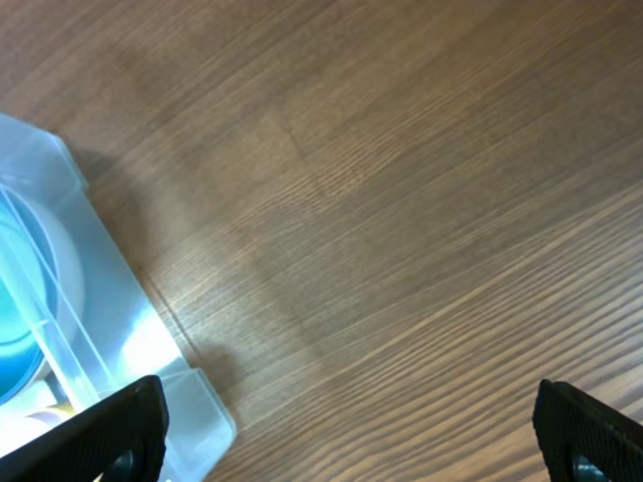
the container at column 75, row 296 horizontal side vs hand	left
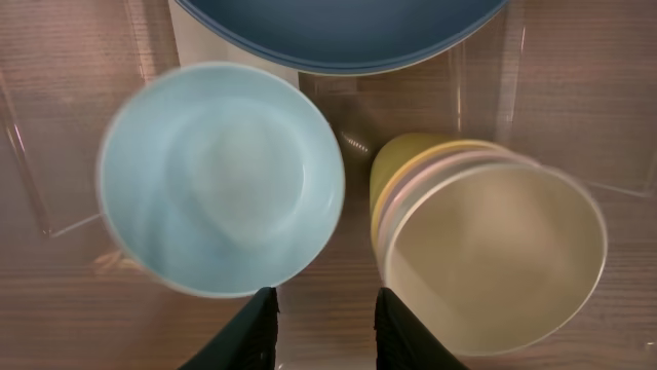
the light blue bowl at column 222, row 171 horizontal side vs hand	left
